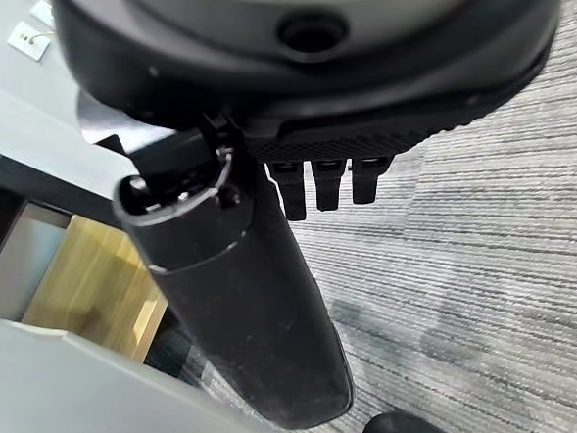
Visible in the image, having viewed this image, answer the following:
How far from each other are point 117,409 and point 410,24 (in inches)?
6.19

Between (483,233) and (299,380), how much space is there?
176 mm

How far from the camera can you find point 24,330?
14.1cm

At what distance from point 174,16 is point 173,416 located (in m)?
0.15

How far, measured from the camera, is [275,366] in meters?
0.08

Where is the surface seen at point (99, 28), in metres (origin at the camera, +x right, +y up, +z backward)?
(-0.026, 0.025, -0.042)

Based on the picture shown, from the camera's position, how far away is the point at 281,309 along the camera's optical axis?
6.9cm

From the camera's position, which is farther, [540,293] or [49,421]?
[540,293]

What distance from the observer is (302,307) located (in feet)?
0.24

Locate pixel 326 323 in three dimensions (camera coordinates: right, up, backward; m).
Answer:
(0.011, -0.031, -0.084)

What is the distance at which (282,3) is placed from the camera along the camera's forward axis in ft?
0.13

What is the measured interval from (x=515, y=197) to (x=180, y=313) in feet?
0.71

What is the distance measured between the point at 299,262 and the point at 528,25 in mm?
58

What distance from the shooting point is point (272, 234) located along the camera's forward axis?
0.209ft

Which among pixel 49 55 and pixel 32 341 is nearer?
pixel 32 341

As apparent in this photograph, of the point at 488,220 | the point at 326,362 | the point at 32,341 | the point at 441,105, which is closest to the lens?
the point at 441,105

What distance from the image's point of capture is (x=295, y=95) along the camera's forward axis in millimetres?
48

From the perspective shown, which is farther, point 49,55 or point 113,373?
point 49,55

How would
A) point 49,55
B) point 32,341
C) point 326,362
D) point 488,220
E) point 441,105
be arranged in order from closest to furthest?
point 441,105 → point 326,362 → point 32,341 → point 488,220 → point 49,55

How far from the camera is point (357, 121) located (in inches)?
2.09

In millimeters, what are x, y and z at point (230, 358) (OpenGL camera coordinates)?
(-14, -35, -72)

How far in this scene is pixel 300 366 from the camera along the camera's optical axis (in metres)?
0.08

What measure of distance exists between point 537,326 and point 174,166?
0.20 metres
